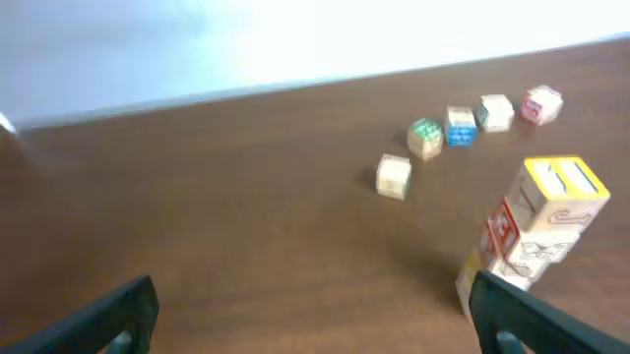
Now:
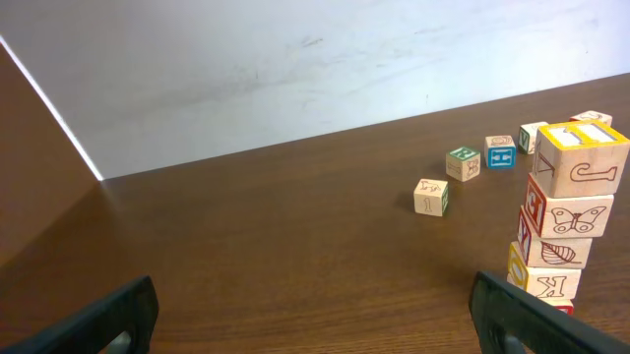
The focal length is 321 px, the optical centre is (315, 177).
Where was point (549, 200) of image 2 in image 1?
[523, 234]
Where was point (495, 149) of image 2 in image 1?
[457, 129]
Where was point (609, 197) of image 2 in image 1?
[576, 236]
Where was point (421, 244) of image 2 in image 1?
[383, 229]
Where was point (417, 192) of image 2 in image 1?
[382, 175]
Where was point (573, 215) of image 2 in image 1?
[540, 248]
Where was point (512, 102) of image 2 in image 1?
[472, 67]
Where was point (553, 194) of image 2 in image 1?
[528, 231]
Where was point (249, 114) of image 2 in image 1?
[194, 62]
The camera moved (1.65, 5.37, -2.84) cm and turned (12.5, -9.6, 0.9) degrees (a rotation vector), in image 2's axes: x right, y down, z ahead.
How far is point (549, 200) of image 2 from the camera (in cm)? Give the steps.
Same point in image 1: (523, 234)
Lens distortion: small
Without the rotation = (523, 234) rotated by (-12.5, 9.6, -0.9) degrees = (631, 321)
Disparity in y = 321 - 200 = 121 px
Pixels from centre = 321 - 177 = 144 px
Depth = (focal length · move down - pixels from centre · move ahead) / disparity = (321 · 5.37 - 144 · (-2.84)) / 121 = (1723.77 - (-408.96)) / 121 = 2132.73 / 121 = 17.6 cm
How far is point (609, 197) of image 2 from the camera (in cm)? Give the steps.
Same point in image 1: (576, 236)
Lens distortion: small
Without the rotation = (576, 236) rotated by (-12.5, 9.6, -0.9) degrees = (709, 326)
Disparity in y = 326 - 197 = 129 px
Pixels from centre = 326 - 177 = 149 px
Depth = (focal length · move down - pixels from centre · move ahead) / disparity = (321 · 5.37 - 149 · (-2.84)) / 129 = (1723.77 - (-423.16)) / 129 = 2146.93 / 129 = 16.6 cm
